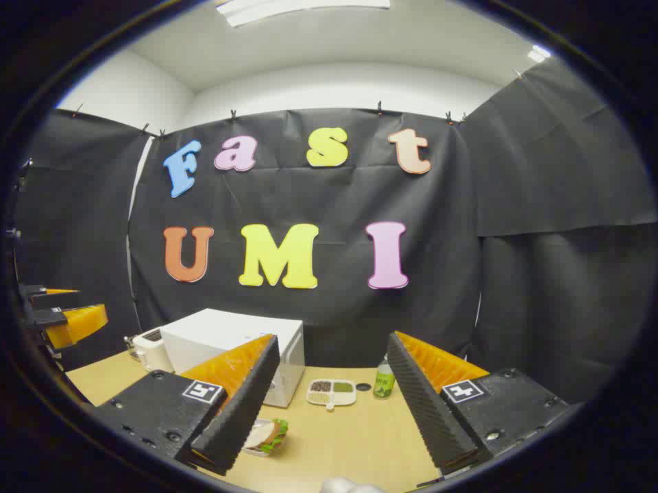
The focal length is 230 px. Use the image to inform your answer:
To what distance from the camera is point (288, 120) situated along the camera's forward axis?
37.17 inches

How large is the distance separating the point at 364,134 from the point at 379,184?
1.019 feet

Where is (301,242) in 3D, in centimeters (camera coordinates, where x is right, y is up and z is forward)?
(-12.0, 1.9, 94.6)

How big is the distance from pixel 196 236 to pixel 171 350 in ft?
2.14

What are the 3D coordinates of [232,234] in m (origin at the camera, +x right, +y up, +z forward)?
(-0.449, 0.065, 0.949)

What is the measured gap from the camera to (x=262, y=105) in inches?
38.49

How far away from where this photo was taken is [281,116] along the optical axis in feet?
3.09

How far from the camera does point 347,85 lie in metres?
0.96

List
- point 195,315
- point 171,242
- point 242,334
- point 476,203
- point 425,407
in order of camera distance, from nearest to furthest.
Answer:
point 425,407
point 242,334
point 195,315
point 476,203
point 171,242

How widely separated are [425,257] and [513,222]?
1.367 ft

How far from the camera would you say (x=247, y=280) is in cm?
94.1

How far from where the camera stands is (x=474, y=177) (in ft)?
2.65

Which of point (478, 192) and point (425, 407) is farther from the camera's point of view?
point (478, 192)

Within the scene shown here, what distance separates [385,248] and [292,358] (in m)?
0.60

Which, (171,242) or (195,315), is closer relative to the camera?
(195,315)

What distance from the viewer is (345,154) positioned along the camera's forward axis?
931mm

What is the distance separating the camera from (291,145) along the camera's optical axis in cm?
94.4
